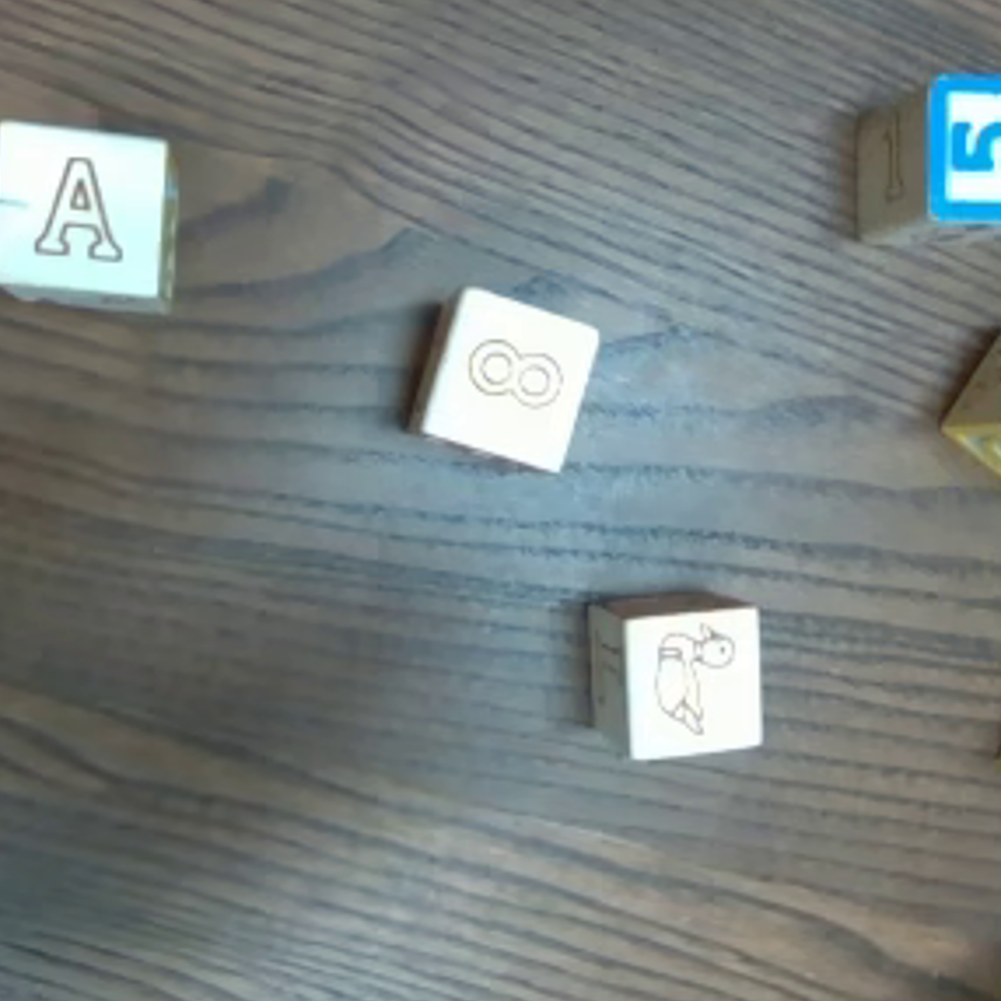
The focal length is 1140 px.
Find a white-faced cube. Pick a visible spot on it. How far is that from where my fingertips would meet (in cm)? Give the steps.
Where the fingertips would meet: at (483, 969), depth: about 9.5 cm
White-faced cube: at (680, 638), depth: about 23.8 cm
Ahead = object depth - fingertip depth = 23.8 - 9.5 = 14.3 cm
Right of the fingertips: about 4.0 cm
Down from the fingertips: about -1.9 cm
Distance = sqrt(ahead^2 + right^2 + down^2) = sqrt(14.3^2 + 4.0^2 + (-1.9)^2) = 15.0 cm
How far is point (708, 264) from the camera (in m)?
0.263
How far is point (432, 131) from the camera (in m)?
0.249
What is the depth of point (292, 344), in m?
0.247
